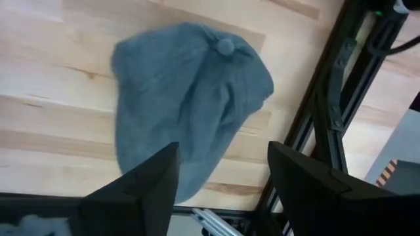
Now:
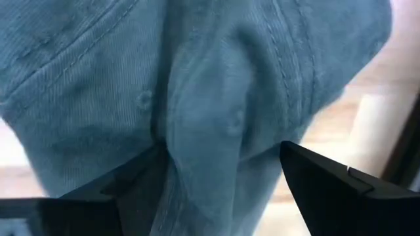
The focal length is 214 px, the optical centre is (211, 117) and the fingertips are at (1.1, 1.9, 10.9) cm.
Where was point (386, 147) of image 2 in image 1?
[285, 132]
